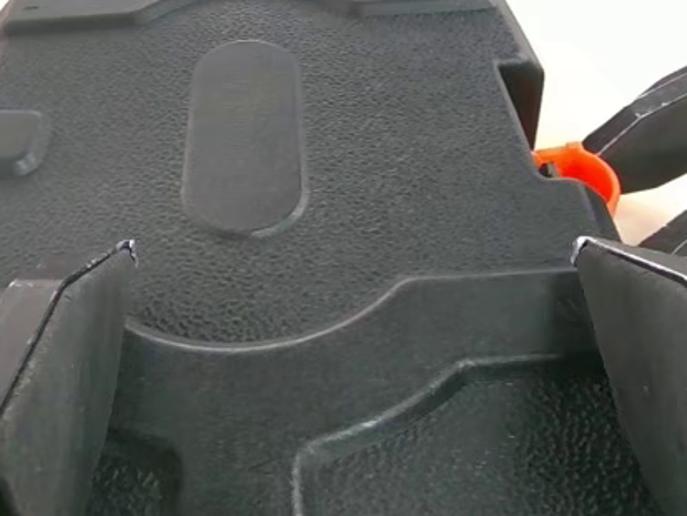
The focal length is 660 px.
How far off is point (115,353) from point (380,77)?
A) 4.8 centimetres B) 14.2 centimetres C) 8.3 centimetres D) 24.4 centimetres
C
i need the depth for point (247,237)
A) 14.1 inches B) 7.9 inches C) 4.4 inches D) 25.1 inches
C
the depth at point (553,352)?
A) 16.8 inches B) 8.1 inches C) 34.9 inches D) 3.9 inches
D
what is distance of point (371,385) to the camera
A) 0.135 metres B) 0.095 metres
B
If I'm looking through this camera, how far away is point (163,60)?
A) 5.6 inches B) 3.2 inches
A
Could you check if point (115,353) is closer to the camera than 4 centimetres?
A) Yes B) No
B
